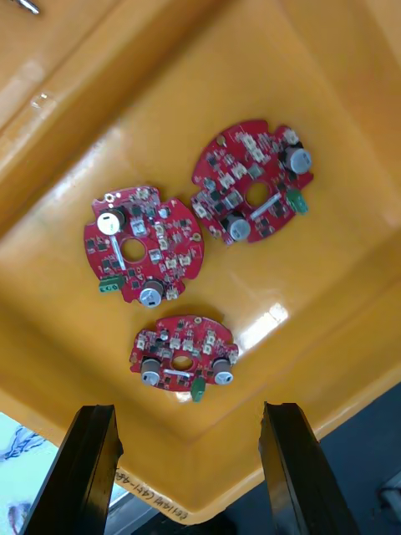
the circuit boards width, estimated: 9 cm
